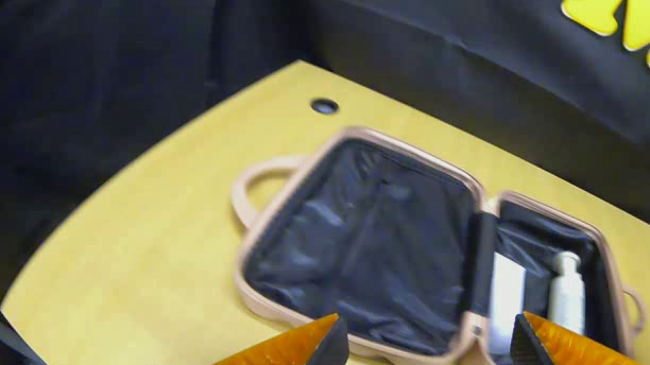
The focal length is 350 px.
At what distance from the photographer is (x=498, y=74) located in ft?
1.664

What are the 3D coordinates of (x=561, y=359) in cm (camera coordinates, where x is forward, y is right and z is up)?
(8.0, 7.5, -7.2)

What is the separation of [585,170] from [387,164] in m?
0.455

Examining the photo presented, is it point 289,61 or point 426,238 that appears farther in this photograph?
point 289,61

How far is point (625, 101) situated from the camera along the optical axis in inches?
16.16

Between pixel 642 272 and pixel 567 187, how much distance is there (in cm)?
26.2

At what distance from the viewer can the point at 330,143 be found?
1.301 ft

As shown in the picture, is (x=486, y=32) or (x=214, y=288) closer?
(x=214, y=288)

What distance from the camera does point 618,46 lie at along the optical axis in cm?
36.5

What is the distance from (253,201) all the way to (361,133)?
168mm

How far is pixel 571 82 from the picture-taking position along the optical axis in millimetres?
447

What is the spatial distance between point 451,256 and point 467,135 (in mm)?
372

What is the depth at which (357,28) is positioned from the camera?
0.574 m

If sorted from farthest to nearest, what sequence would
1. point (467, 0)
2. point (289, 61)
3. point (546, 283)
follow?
1. point (289, 61)
2. point (467, 0)
3. point (546, 283)

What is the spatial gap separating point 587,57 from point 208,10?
2.444 ft

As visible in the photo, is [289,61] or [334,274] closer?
[334,274]

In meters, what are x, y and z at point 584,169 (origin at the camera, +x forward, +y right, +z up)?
(0.531, 0.516, 0.032)

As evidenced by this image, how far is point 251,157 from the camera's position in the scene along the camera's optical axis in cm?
43.2

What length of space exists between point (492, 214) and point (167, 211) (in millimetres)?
373

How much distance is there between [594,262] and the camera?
0.363 metres

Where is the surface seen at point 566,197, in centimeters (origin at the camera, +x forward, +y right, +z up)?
(52.7, 46.0, -3.6)

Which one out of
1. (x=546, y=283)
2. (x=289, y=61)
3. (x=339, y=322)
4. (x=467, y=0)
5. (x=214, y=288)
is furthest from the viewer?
(x=289, y=61)

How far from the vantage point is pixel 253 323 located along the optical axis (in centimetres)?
27.8
